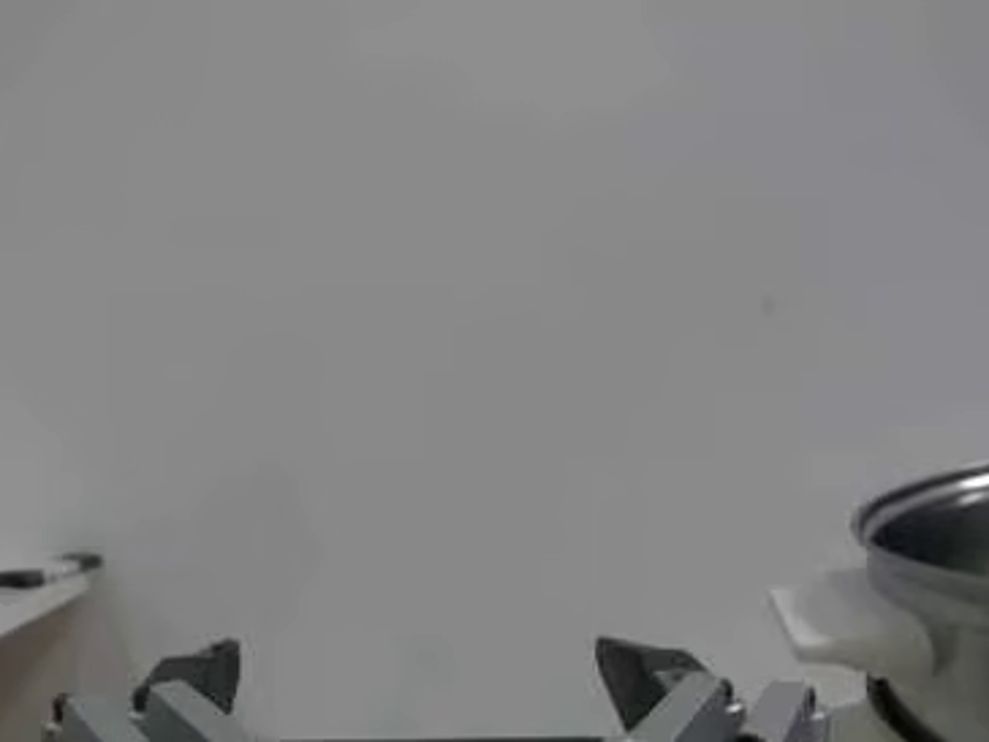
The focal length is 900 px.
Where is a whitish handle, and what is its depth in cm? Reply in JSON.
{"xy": [846, 629], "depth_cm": 33.1}
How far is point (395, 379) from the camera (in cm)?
67.9
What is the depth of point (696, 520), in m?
0.66
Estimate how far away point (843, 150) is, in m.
0.62
